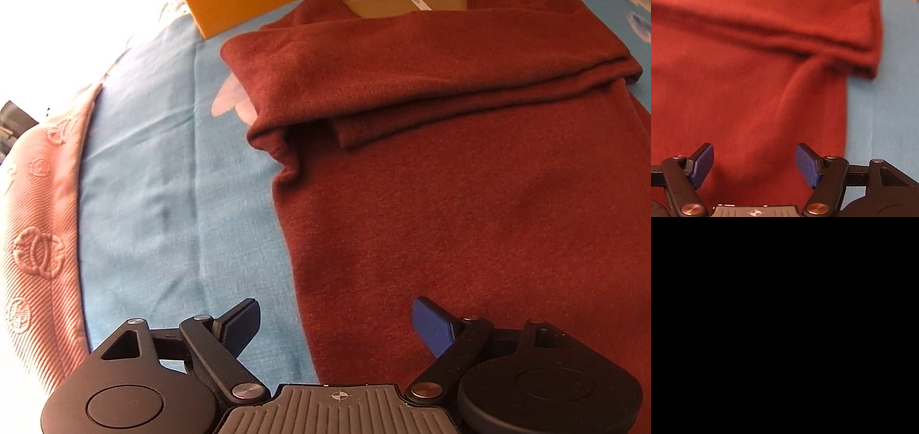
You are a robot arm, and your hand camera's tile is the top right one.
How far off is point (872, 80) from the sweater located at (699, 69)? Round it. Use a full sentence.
The sweater located at (699, 69) and point (872, 80) sit about 21 centimetres from each other.
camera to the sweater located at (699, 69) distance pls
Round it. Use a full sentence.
Measured from the camera, the sweater located at (699, 69) is 21 centimetres away.
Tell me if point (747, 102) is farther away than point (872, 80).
No.
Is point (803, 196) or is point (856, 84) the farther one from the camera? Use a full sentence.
Checking point (803, 196) against point (856, 84), the farther from the camera turns out to be point (856, 84).
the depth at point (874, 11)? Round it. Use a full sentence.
Judging by eye, point (874, 11) is 28 centimetres from the camera.
